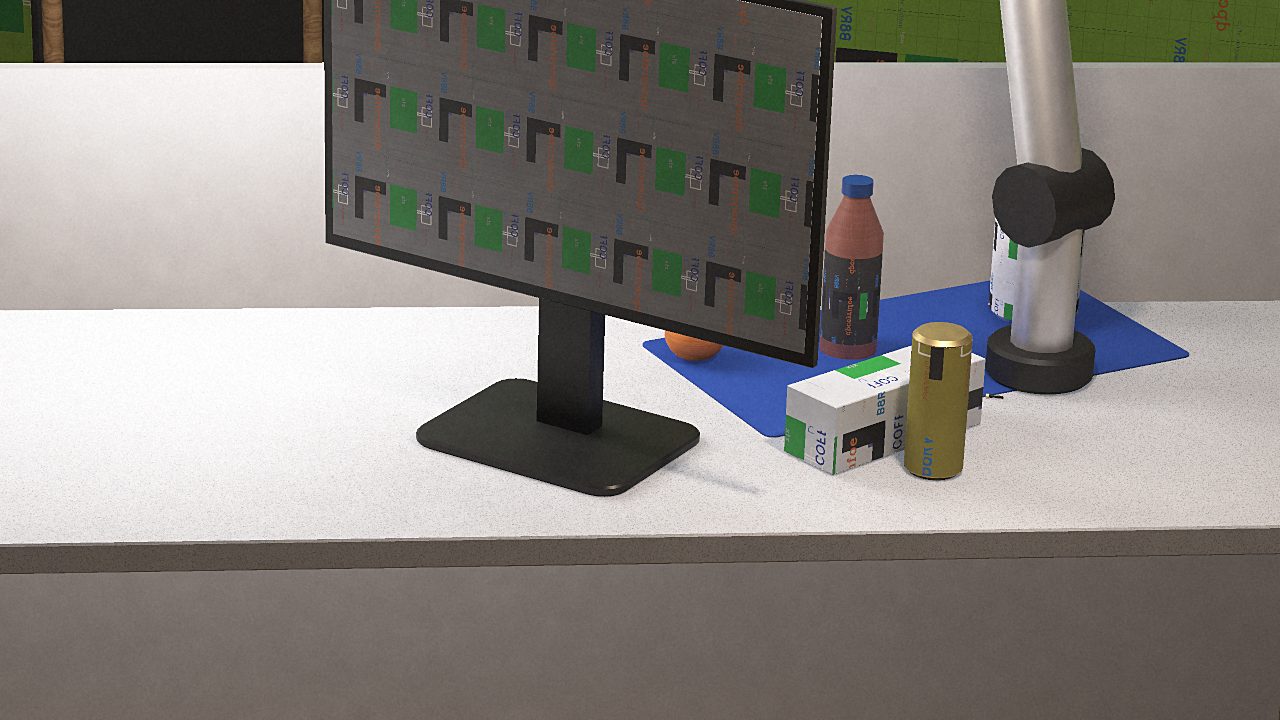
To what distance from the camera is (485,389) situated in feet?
10.075

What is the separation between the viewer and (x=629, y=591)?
12.458 feet

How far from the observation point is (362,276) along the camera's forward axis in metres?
3.616

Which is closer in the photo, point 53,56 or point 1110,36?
point 53,56

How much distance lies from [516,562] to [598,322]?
25.7cm

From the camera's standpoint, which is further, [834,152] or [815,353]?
[834,152]

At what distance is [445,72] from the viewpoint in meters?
2.923

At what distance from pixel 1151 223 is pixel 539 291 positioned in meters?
0.994

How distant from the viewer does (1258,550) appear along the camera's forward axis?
2878mm

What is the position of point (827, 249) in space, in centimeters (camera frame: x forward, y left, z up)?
(316.2, -18.0, 10.6)

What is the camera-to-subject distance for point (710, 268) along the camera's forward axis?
9.314 feet

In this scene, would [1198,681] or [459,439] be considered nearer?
[459,439]

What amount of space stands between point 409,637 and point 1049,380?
0.989 meters

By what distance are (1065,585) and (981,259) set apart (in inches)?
16.85

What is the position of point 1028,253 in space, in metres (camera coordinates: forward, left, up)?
(3.096, -0.365, 0.100)

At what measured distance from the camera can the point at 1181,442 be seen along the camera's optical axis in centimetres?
303.1

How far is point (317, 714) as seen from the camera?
3820 millimetres
